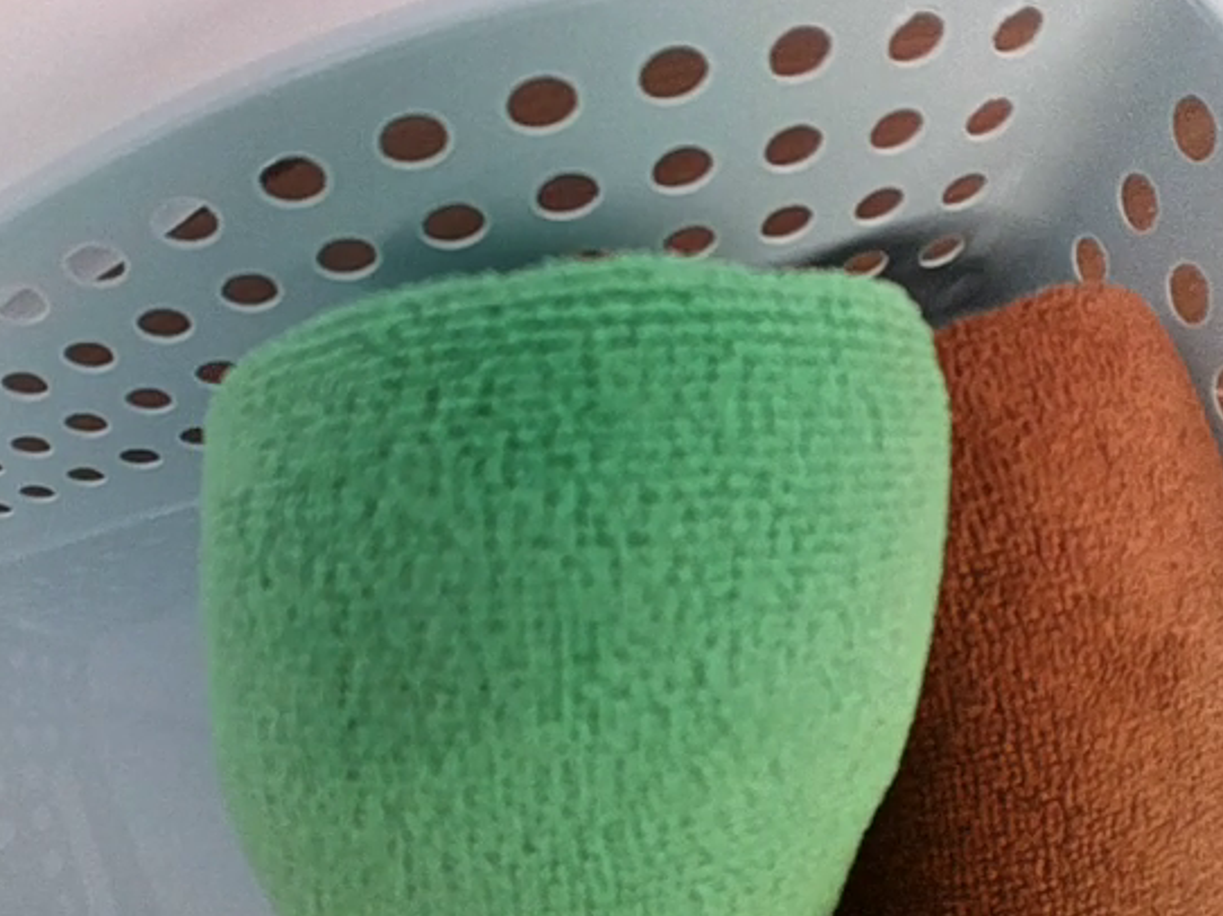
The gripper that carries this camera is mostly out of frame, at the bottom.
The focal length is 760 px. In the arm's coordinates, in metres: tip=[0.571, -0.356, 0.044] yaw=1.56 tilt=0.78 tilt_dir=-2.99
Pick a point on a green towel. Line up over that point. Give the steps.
Green towel: at (572, 540)
Spot straight below the gripper: (582, 871)
Offset right in the image ≈ 0.007 m
Offset up in the image ≈ 0.032 m
Image right, in the arm's axes = (cos(yaw), sin(yaw)) = (cos(1.56), sin(1.56)) = (0.011, 1.000)
Image up, in the arm's axes = (-sin(yaw), cos(yaw)) = (-1.000, 0.011)
Move = offset right × image right + offset up × image up = 0.007 × (0.011, 1.000) + 0.032 × (-1.000, 0.011) = (-0.032, 0.007) m
Goal = tip + move = (0.571, -0.356) + (-0.032, 0.007) = (0.539, -0.349) m
Length of the move = √((-0.032)² + 0.007²) = 0.033 m
Lined up before moving (within 0.02 m)? 0.033 ≥ 0.02, so no
